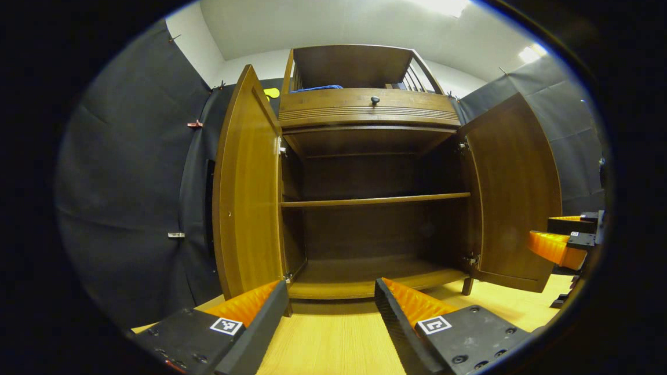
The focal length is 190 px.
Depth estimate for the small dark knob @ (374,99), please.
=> about 18.6 inches
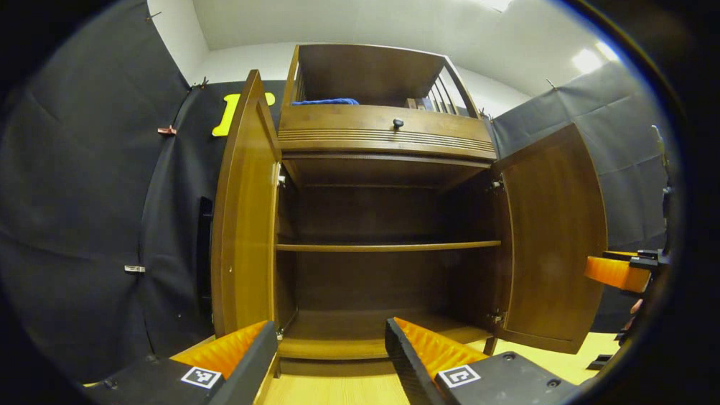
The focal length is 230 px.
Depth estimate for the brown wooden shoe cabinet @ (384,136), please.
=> about 20.7 inches
